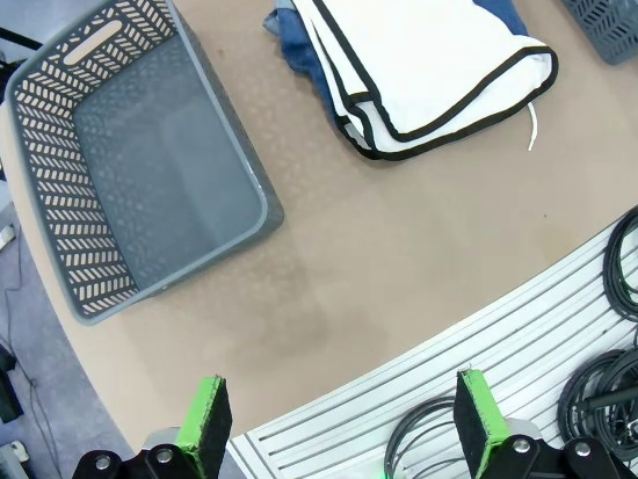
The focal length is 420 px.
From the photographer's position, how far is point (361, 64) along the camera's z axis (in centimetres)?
38.5

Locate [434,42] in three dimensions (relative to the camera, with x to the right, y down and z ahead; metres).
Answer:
(0.118, -0.206, 0.392)

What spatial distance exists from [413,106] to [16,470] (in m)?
2.19

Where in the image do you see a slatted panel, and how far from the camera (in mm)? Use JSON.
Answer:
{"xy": [559, 331], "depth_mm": 556}

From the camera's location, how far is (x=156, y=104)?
470 mm

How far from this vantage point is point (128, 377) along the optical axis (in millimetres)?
483

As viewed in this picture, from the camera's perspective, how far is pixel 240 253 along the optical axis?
46.3cm

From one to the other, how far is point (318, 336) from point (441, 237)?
0.567 ft

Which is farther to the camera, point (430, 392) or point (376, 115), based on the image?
point (430, 392)

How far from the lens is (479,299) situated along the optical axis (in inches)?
17.07

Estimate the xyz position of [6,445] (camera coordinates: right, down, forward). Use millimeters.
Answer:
(-1526, 982, 1437)

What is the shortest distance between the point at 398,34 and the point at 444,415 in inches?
20.57

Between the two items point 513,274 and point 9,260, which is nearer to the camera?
point 513,274

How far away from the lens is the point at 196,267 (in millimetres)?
343

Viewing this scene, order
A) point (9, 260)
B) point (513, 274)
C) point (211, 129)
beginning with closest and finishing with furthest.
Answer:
point (513, 274) < point (211, 129) < point (9, 260)

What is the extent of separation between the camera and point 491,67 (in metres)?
0.39

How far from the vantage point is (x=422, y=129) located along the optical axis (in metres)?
0.41

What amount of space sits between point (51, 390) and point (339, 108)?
1806 mm
